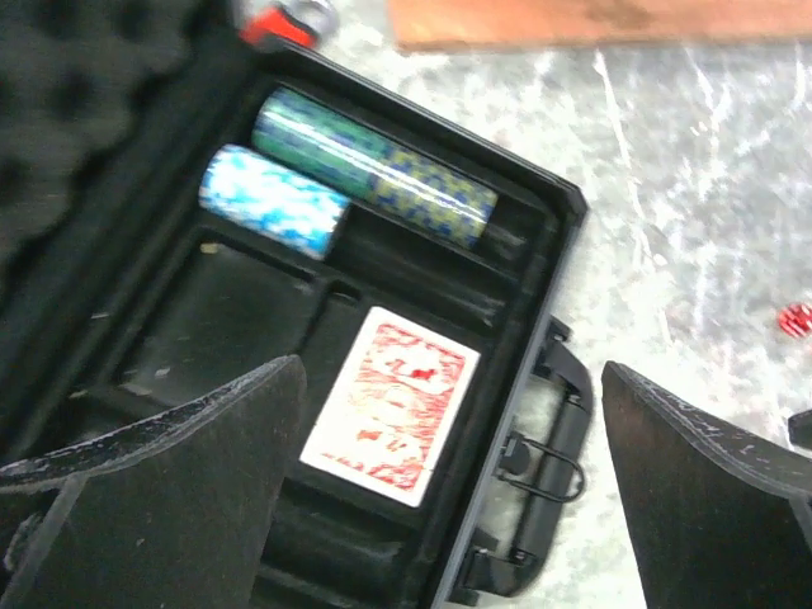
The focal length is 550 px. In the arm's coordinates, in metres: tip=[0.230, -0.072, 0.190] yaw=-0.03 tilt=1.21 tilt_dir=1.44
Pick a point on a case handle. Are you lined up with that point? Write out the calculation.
Case handle: at (499, 576)
Spot straight below the gripper: (383, 424)
Gap right in the picture ≈ 0.064 m
Gap up in the picture ≈ -0.075 m
Picture right, in the arm's axes = (cos(yaw), sin(yaw)) = (cos(-0.03), sin(-0.03)) = (1.000, -0.030)
Picture up, in the arm's axes = (-sin(yaw), cos(yaw)) = (0.030, 1.000)
Move = gap right × picture right + gap up × picture up = 0.064 × (1.000, -0.030) + (-0.075) × (0.030, 1.000) = (0.062, -0.077) m
Target = tip + move = (0.230, -0.072) + (0.062, -0.077) = (0.292, -0.149) m
Distance to move = √(0.062² + (-0.077)²) = 0.099 m
Lined up (within 0.02 m)? 0.099 ≥ 0.02, so no
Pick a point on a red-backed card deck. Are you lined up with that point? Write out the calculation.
Red-backed card deck: at (378, 434)
Spot straight below the gripper: (383, 424)
Gap right in the picture ≈ -0.003 m
Gap up in the picture ≈ -0.005 m
Picture right, in the arm's axes = (cos(yaw), sin(yaw)) = (cos(-0.03), sin(-0.03)) = (1.000, -0.030)
Picture up, in the arm's axes = (-sin(yaw), cos(yaw)) = (0.030, 1.000)
Move = gap right × picture right + gap up × picture up = -0.003 × (1.000, -0.030) + (-0.005) × (0.030, 1.000) = (-0.003, -0.005) m
Target = tip + move = (0.230, -0.072) + (-0.003, -0.005) = (0.227, -0.077) m
Distance to move = √((-0.003)² + (-0.005)²) = 0.006 m
Lined up (within 0.02 m)? 0.006 < 0.02, so yes
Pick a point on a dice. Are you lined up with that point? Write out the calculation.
Dice: at (797, 317)
Spot straight below the gripper: (383, 424)
Gap right in the picture ≈ 0.298 m
Gap up in the picture ≈ 0.091 m
Picture right, in the arm's axes = (cos(yaw), sin(yaw)) = (cos(-0.03), sin(-0.03)) = (1.000, -0.030)
Picture up, in the arm's axes = (-sin(yaw), cos(yaw)) = (0.030, 1.000)
Move = gap right × picture right + gap up × picture up = 0.298 × (1.000, -0.030) + 0.091 × (0.030, 1.000) = (0.301, 0.082) m
Target = tip + move = (0.230, -0.072) + (0.301, 0.082) = (0.531, 0.010) m
Distance to move = √(0.301² + 0.082²) = 0.312 m
Lined up (within 0.02 m)? 0.312 ≥ 0.02, so no
